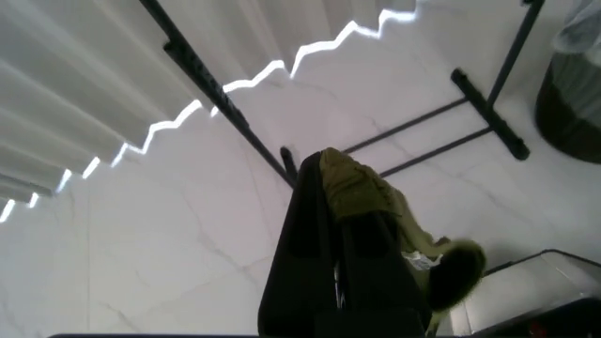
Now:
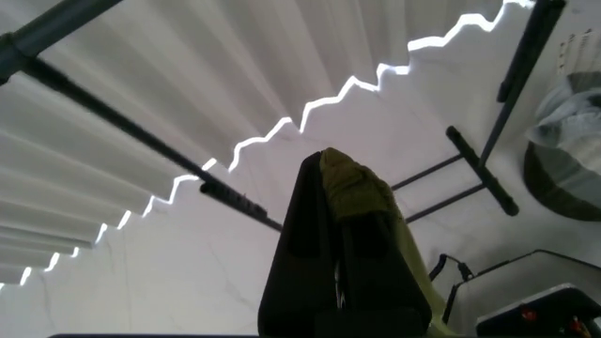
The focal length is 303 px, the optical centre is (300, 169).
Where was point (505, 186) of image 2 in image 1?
[515, 128]
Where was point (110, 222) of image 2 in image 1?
[74, 170]
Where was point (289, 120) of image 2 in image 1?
[281, 64]
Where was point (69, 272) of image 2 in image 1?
[23, 225]
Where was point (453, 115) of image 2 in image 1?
[459, 58]
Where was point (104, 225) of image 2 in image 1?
[68, 172]
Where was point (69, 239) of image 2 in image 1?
[26, 185]
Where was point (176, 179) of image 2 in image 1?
[152, 126]
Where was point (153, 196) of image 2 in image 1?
[126, 144]
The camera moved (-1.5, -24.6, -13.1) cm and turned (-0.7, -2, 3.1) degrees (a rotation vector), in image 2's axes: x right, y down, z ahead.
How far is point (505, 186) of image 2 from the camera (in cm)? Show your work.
Same point in image 1: (515, 128)
Lens distortion: small
Corrected for the turn = (515, 128) rotated by (0.7, 2, -3.1) degrees = (529, 111)
Disparity in y = 111 - 186 = -75 px
Pixels from centre = 111 - 169 = -58 px
Depth = (focal length * move down - pixels from centre * move ahead) / disparity = (303 * (-24.6) - (-58) * (-13.1)) / (-75) = (-7453.8 - 759.8) / (-75) = -8213.6 / (-75) = 109.5 cm
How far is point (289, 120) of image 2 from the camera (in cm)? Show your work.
Same point in image 1: (281, 64)
Lens distortion: small
Corrected for the turn = (281, 64) rotated by (0.7, 2, -3.1) degrees = (286, 61)
Disparity in y = 61 - 120 = -59 px
Pixels from centre = 61 - 169 = -108 px
Depth = (focal length * move down - pixels from centre * move ahead) / disparity = (303 * (-24.6) - (-108) * (-13.1)) / (-59) = (-7453.8 - 1414.8) / (-59) = -8868.6 / (-59) = 150.3 cm
